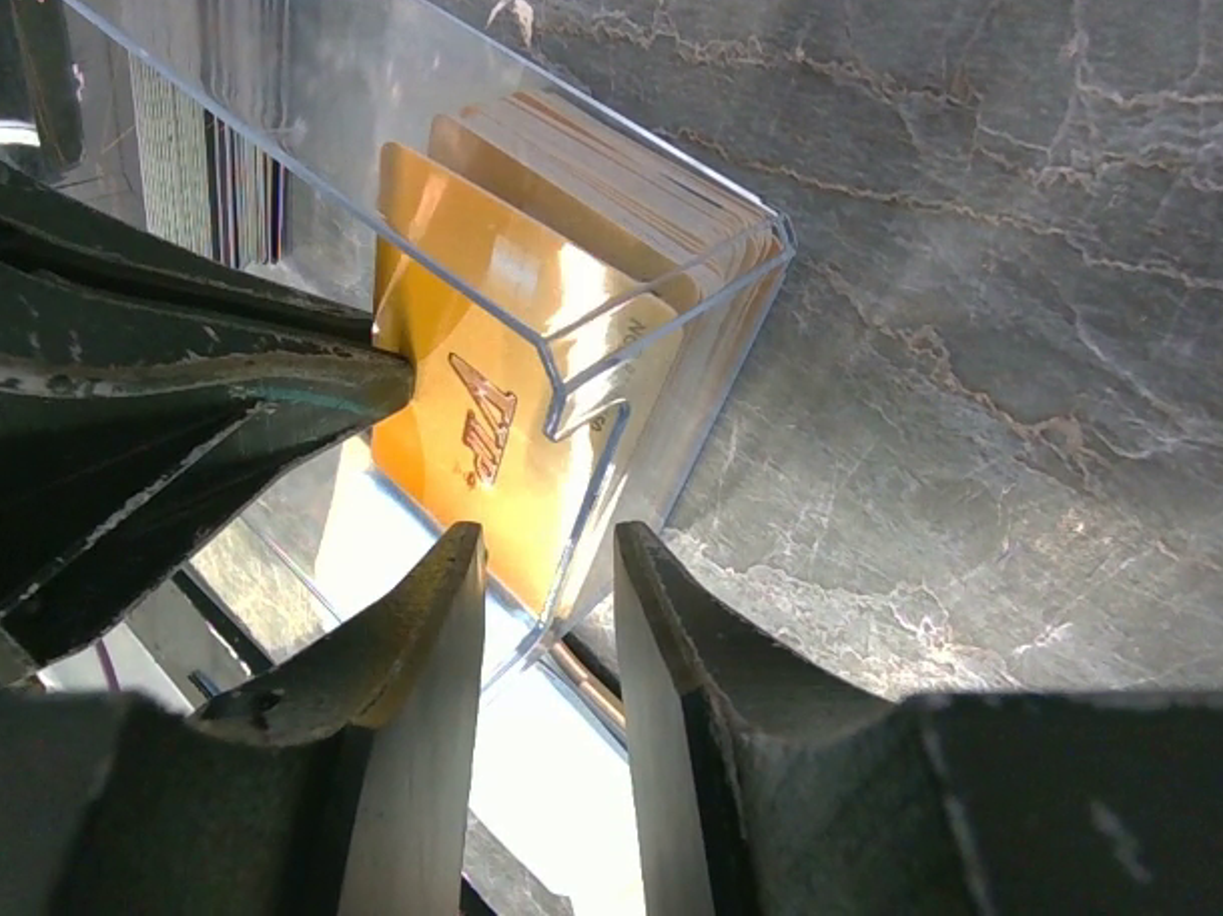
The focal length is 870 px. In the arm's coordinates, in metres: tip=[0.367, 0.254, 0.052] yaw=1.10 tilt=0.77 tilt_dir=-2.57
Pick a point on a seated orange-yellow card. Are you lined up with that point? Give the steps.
Seated orange-yellow card: pixel (464, 449)
Going straight down, the gripper lands at: (575, 519)
Error right in the image ≈ -0.028 m
Error up in the image ≈ 0.004 m
Image right, in the arm's axes = (cos(yaw), sin(yaw)) = (cos(1.10), sin(1.10)) = (0.454, 0.891)
Image up, in the arm's axes = (-sin(yaw), cos(yaw)) = (-0.891, 0.454)
Move = error right * image right + error up * image up = -0.028 * (0.454, 0.891) + 0.004 * (-0.891, 0.454) = (-0.016, -0.023) m
Goal = tip + move = (0.367, 0.254) + (-0.016, -0.023) = (0.351, 0.231) m
Length of the move = sqrt((-0.016)^2 + (-0.023)^2) = 0.028 m
Lined up (within 0.02 m)? 0.028 >= 0.02, so no
